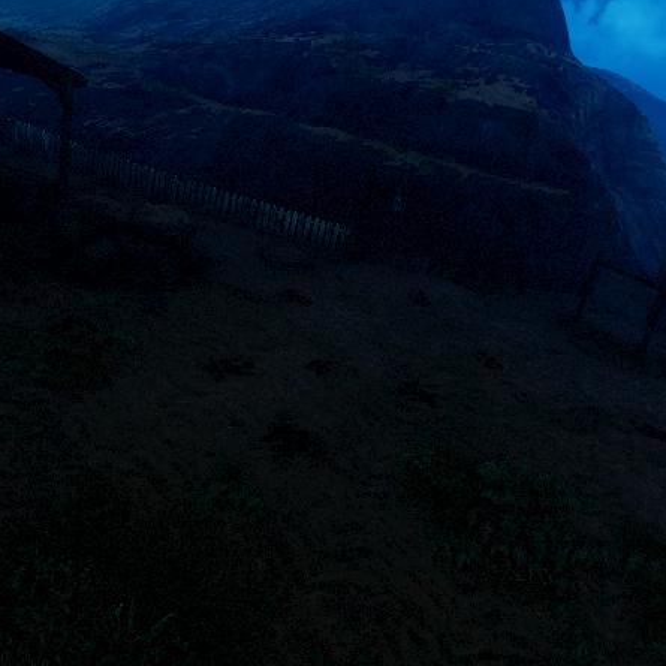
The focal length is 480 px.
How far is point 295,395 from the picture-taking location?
7.45 metres

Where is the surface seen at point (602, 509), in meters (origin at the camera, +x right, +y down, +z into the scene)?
(3.67, 2.38, 6.44)

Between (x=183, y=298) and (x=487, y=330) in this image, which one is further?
(x=487, y=330)

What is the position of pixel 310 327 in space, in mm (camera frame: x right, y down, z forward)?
(-427, -157, 10003)

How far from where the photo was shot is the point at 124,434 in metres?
6.03

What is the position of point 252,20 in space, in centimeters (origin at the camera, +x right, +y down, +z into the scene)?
(-644, -2502, 3672)

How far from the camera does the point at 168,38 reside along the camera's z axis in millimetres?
36301

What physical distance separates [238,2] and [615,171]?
1543 inches

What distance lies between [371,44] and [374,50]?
181cm

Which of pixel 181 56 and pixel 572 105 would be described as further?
pixel 181 56

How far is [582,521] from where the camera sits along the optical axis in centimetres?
615

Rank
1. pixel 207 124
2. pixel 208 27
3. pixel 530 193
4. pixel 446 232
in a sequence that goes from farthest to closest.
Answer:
1. pixel 208 27
2. pixel 207 124
3. pixel 530 193
4. pixel 446 232

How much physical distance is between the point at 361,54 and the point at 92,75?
15181 millimetres

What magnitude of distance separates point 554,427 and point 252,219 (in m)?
11.7

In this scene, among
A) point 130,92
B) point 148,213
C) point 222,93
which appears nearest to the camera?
point 148,213

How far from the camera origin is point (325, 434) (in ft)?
22.2

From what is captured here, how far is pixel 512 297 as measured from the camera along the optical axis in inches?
625

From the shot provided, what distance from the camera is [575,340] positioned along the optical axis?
1324cm

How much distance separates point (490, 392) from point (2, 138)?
72.6 feet

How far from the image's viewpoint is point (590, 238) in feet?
61.8

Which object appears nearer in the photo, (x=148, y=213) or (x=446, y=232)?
(x=148, y=213)

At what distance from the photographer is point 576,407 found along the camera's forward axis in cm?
923

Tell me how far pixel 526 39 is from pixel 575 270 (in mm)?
23440
